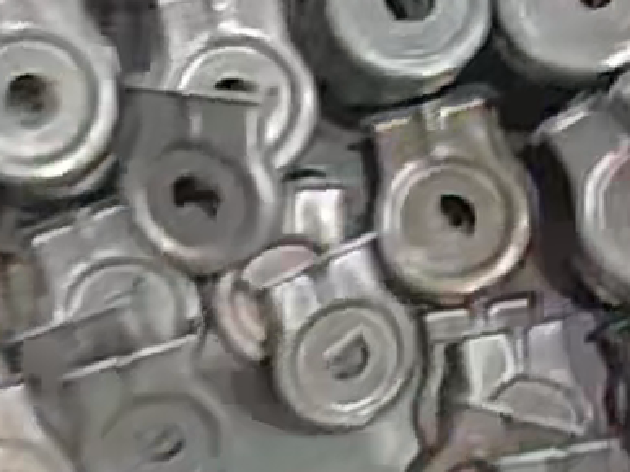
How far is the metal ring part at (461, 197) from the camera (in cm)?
79.9
